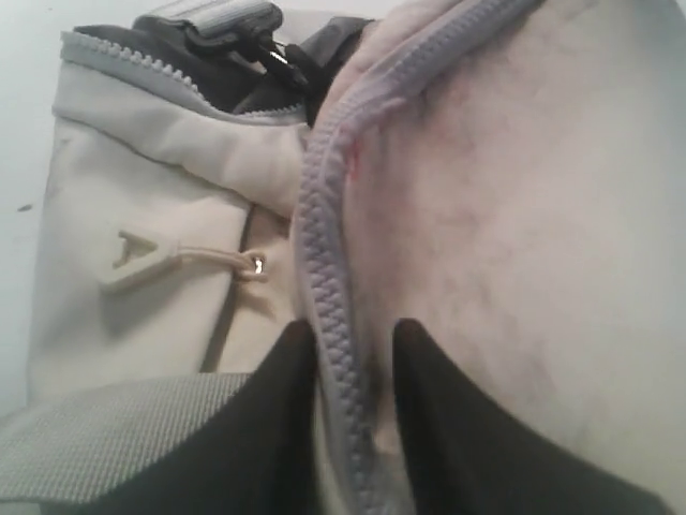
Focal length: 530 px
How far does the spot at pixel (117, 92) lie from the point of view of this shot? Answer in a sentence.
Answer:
The camera sees the spot at pixel (117, 92) at a depth of 18.2 centimetres.
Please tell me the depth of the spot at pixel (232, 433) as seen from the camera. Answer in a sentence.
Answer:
The estimated depth of the spot at pixel (232, 433) from the camera is 7.6 centimetres.
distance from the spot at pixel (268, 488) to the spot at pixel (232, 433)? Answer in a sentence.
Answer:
A string stretched from the spot at pixel (268, 488) to the spot at pixel (232, 433) would measure 1.2 centimetres.
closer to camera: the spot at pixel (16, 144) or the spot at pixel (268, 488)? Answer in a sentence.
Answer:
Of the spot at pixel (268, 488) and the spot at pixel (16, 144), the one nearer the lens is the spot at pixel (268, 488).
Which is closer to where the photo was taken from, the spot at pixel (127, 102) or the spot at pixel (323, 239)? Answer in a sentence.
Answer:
Between the spot at pixel (127, 102) and the spot at pixel (323, 239), the one closer to the camera is the spot at pixel (323, 239).
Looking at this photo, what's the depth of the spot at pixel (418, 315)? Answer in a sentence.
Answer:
Looking through the camera, the spot at pixel (418, 315) is about 14.6 centimetres away.
